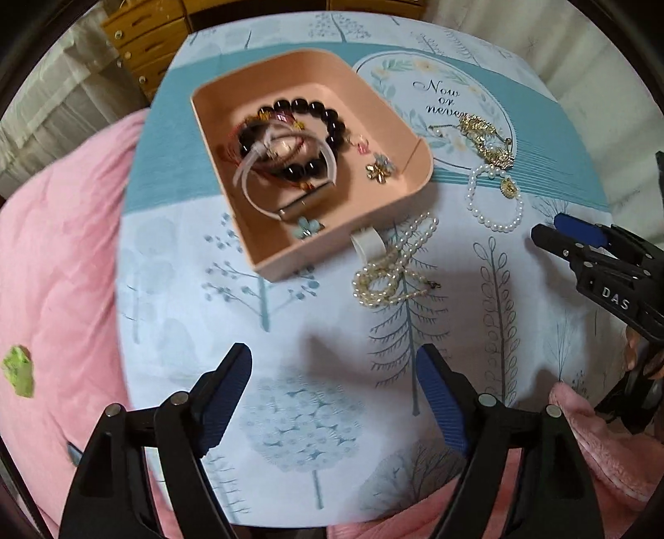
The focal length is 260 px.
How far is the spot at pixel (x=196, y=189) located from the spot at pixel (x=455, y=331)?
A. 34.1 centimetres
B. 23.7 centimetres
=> B.
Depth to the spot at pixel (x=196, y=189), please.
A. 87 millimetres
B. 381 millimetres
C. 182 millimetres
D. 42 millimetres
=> C.
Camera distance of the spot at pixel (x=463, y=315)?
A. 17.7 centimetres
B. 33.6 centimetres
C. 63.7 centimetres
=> A.
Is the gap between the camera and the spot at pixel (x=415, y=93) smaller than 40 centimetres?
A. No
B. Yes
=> B.
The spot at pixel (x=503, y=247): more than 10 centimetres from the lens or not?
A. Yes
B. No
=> A.
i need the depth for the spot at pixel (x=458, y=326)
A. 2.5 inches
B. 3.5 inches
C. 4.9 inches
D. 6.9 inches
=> D.
